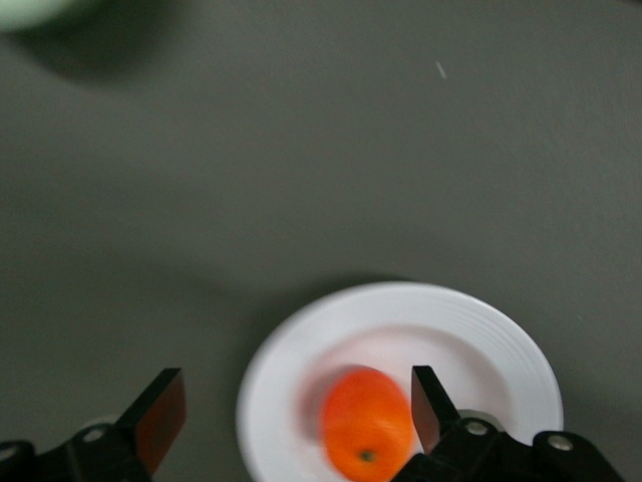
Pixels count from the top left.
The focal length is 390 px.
The orange sits 0.246 meters from the camera.
The forward distance from the fingertips along the tool axis to the plate at <386, 326> is 0.099 meters.
The lateral offset of the plate at <386, 326> from the gripper fingertips is 0.052 meters right.
